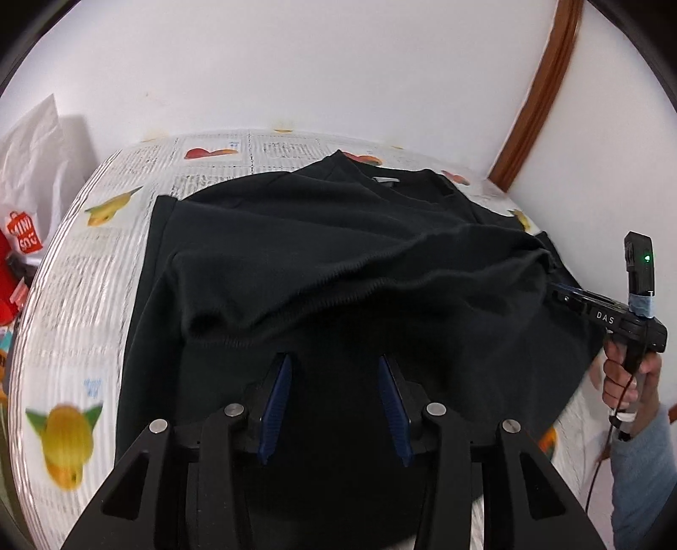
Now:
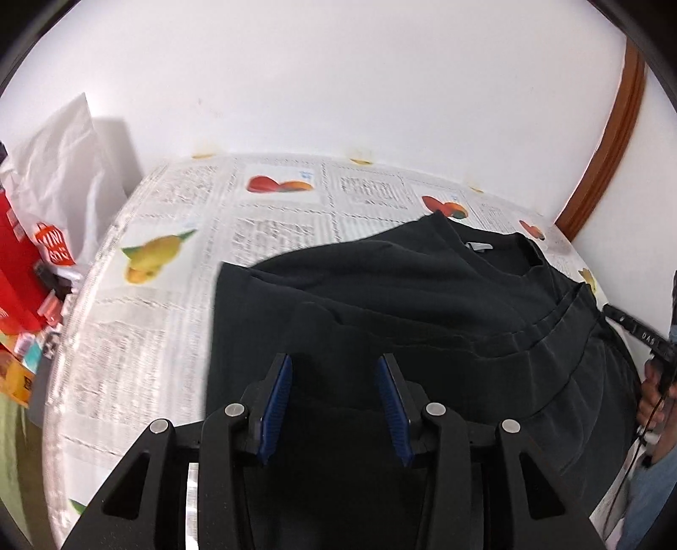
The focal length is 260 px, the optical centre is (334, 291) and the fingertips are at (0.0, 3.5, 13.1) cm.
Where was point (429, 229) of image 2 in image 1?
[330, 165]
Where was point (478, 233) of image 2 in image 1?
[384, 170]
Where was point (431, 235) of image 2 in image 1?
[332, 169]
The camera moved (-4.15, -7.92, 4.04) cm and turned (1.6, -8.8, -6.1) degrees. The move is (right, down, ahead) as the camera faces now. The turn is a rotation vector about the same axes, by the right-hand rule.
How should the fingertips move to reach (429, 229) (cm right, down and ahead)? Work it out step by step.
In image 1: (330, 165)
Lens distortion: too large to triangulate
Depth by eye ≈ 25.2 cm
Right of the camera ≈ 9.8 cm
Down from the camera ≈ -6.4 cm
From the fingertips = (right, down, depth) - fingertips = (9.8, -6.4, 25.2) - (0.0, 3.5, 13.1) = (9.8, -9.9, 12.1) cm
Between the fingers? no
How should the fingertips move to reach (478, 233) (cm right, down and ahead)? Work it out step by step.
In image 1: (384, 170)
Lens distortion: too large to triangulate
Depth by eye ≈ 28.4 cm
Right of the camera ≈ 18.0 cm
Down from the camera ≈ -7.3 cm
From the fingertips = (right, down, depth) - fingertips = (18.0, -7.3, 28.4) - (0.0, 3.5, 13.1) = (18.0, -10.8, 15.3) cm
Between the fingers? no
